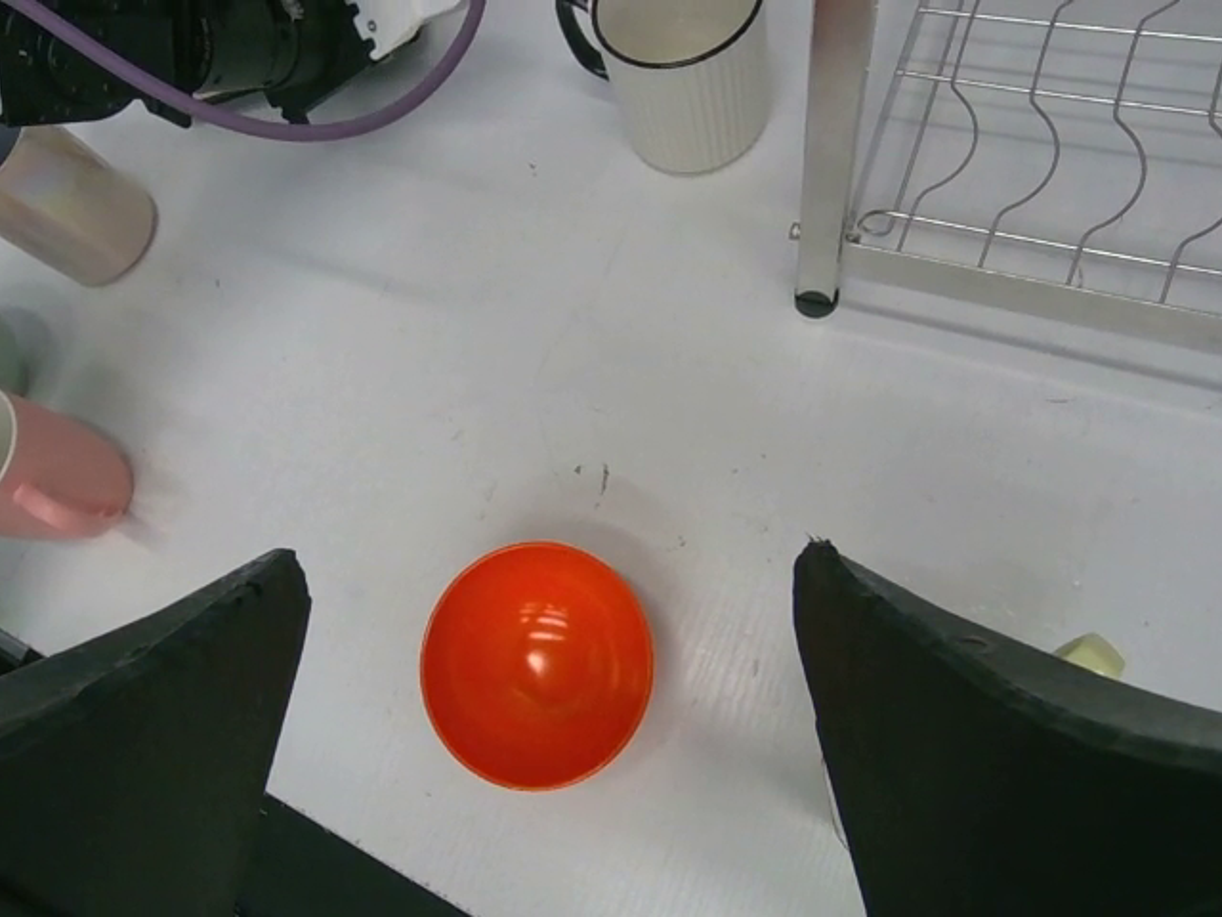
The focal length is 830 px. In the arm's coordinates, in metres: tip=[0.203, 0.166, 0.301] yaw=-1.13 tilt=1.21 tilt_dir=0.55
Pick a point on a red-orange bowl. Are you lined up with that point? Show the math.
Red-orange bowl: at (539, 663)
Spot straight below the gripper: (713, 675)
Offset right in the picture ≈ -0.085 m
Offset up in the picture ≈ 0.006 m
Picture right, in the arm's axes = (cos(yaw), sin(yaw)) = (cos(-1.13), sin(-1.13)) = (0.427, -0.904)
Picture up, in the arm's axes = (-sin(yaw), cos(yaw)) = (0.904, 0.427)
Move = offset right · picture right + offset up · picture up = -0.085 · (0.427, -0.904) + 0.006 · (0.904, 0.427) = (-0.031, 0.079) m
Goal = tip + move = (0.203, 0.166) + (-0.031, 0.079) = (0.172, 0.245) m
Length of the move = √((-0.031)² + 0.079²) = 0.085 m
Lined up (within 0.02 m)? 0.085 ≥ 0.02, so no
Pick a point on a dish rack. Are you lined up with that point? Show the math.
Dish rack: at (833, 151)
Spot straight below the gripper: (713, 675)
Offset right in the picture ≈ 0.073 m
Offset up in the picture ≈ 0.192 m
Picture right, in the arm's axes = (cos(yaw), sin(yaw)) = (cos(-1.13), sin(-1.13)) = (0.427, -0.904)
Picture up, in the arm's axes = (-sin(yaw), cos(yaw)) = (0.904, 0.427)
Move = offset right · picture right + offset up · picture up = 0.073 · (0.427, -0.904) + 0.192 · (0.904, 0.427) = (0.205, 0.016) m
Goal = tip + move = (0.203, 0.166) + (0.205, 0.016) = (0.408, 0.182) m
Length of the move = √(0.205² + 0.016²) = 0.206 m
Lined up (within 0.02 m)? 0.206 ≥ 0.02, so no
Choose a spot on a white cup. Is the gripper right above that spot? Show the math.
White cup: at (678, 79)
Spot straight below the gripper: (713, 675)
Offset right in the picture ≈ 0.010 m (measured parallel to the ground, though from here the point appears left of the landing spot)
Offset up in the picture ≈ 0.287 m
Picture right, in the arm's axes = (cos(yaw), sin(yaw)) = (cos(-1.13), sin(-1.13)) = (0.427, -0.904)
Picture up, in the arm's axes = (-sin(yaw), cos(yaw)) = (0.904, 0.427)
Move = offset right · picture right + offset up · picture up = 0.010 · (0.427, -0.904) + 0.287 · (0.904, 0.427) = (0.264, 0.114) m
Goal = tip + move = (0.203, 0.166) + (0.264, 0.114) = (0.467, 0.280) m
Length of the move = √(0.264² + 0.114²) = 0.288 m
Lined up (within 0.02 m)? 0.288 ≥ 0.02, so no
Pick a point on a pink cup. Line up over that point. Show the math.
Pink cup: at (14, 470)
Spot straight below the gripper: (713, 675)
Offset right in the picture ≈ -0.362 m
Offset up in the picture ≈ 0.109 m
Picture right, in the arm's axes = (cos(yaw), sin(yaw)) = (cos(-1.13), sin(-1.13)) = (0.427, -0.904)
Picture up, in the arm's axes = (-sin(yaw), cos(yaw)) = (0.904, 0.427)
Move = offset right · picture right + offset up · picture up = -0.362 · (0.427, -0.904) + 0.109 · (0.904, 0.427) = (-0.056, 0.374) m
Goal = tip + move = (0.203, 0.166) + (-0.056, 0.374) = (0.147, 0.540) m
Length of the move = √((-0.056)² + 0.374²) = 0.378 m
Lined up already (within 0.02 m)? 0.378 ≥ 0.02, so no
